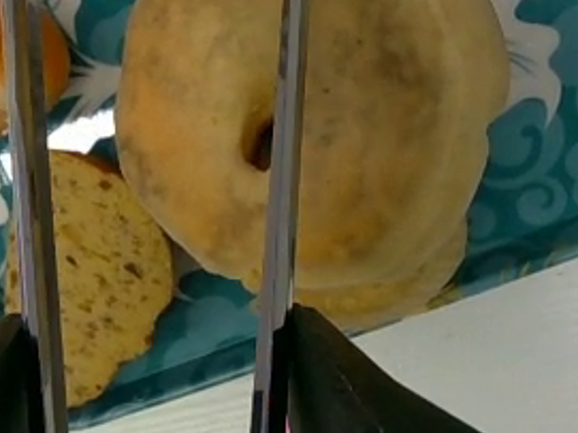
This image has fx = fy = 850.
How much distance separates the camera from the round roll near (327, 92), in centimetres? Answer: Roughly 19.9 cm from the viewpoint.
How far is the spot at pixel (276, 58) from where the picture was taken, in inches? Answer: It's roughly 8.2 in from the lens.
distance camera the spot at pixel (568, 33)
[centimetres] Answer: About 23.9 cm from the camera.
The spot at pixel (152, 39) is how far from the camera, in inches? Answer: I'd estimate 8.9 in.
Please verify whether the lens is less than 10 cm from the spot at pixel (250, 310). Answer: no
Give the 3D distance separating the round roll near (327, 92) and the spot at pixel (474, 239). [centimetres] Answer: Somewhere around 8.2 cm.
